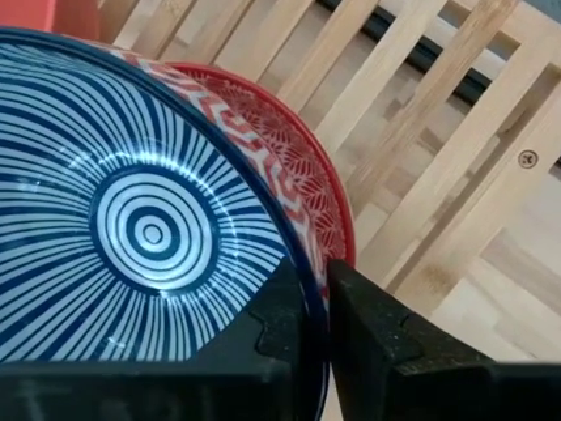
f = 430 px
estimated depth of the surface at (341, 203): 0.155 metres
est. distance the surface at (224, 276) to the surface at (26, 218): 0.072 metres
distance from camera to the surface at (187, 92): 0.094 metres
